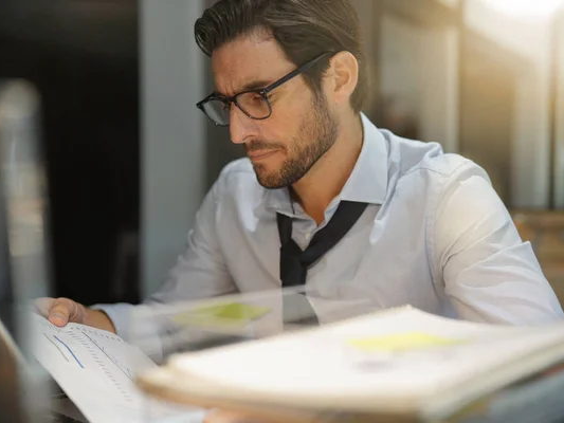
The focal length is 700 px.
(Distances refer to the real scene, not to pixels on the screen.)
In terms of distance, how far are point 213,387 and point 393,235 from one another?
631 millimetres

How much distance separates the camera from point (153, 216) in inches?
49.2

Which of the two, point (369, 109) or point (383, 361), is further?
point (369, 109)

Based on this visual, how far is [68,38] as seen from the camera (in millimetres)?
1090

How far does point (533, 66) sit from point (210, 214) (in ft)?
2.18

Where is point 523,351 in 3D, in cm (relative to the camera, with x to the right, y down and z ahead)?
(21, 12, 61)

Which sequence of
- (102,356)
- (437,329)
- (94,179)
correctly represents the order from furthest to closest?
(94,179)
(102,356)
(437,329)

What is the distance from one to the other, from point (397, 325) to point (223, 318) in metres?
0.35

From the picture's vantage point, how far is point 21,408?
653 mm

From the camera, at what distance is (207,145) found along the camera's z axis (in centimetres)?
120

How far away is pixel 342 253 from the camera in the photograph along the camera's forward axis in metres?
1.11

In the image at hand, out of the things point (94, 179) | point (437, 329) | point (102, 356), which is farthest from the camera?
point (94, 179)

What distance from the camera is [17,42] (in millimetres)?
1010

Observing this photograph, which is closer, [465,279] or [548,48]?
[465,279]

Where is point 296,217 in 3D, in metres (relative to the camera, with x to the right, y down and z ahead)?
(0.03, 0.01, 1.17)

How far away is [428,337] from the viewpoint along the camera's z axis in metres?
0.68

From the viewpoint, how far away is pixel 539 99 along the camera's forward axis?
1.31 meters

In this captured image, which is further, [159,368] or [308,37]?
[308,37]

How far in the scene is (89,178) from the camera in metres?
1.11

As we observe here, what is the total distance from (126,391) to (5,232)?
0.90 feet

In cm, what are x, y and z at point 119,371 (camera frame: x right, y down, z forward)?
(-21, 21, 91)

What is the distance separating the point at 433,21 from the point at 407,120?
176mm

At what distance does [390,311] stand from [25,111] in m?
0.49
